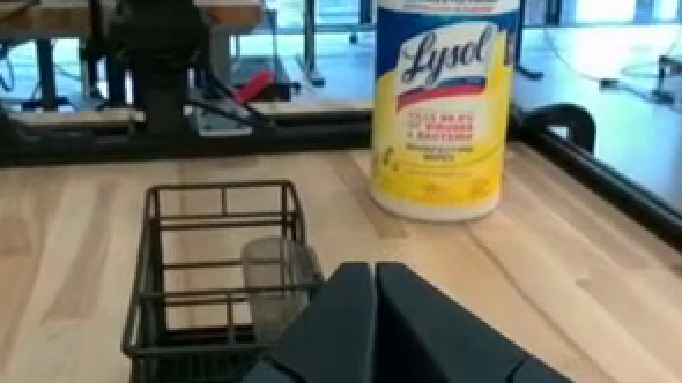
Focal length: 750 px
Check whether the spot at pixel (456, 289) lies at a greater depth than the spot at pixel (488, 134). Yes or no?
no
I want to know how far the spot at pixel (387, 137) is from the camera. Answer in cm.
58.7 centimeters
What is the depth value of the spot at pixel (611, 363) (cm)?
42.3 centimeters
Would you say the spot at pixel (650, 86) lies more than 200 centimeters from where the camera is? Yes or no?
yes
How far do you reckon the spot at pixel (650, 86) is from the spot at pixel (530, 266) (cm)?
392.5 centimeters
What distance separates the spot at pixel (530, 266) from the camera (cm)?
53.0 centimeters
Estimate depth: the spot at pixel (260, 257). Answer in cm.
33.7 centimeters
